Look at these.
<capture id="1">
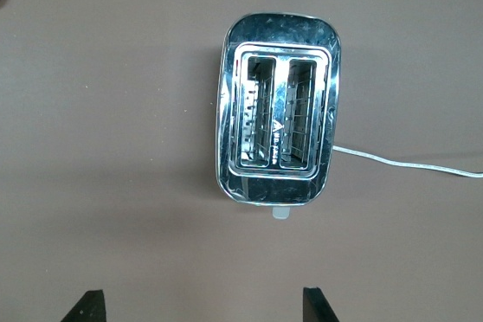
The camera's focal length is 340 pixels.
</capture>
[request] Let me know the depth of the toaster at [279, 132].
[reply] About 434 mm
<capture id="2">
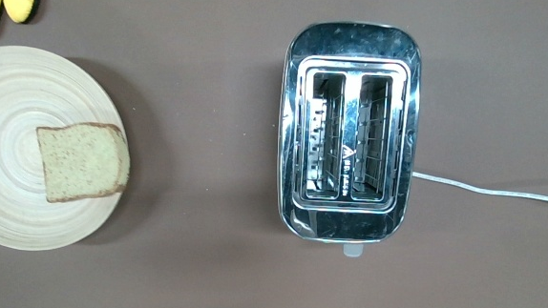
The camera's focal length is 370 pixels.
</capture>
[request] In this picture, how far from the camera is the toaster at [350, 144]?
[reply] About 415 mm
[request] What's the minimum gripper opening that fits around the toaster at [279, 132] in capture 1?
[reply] About 153 mm
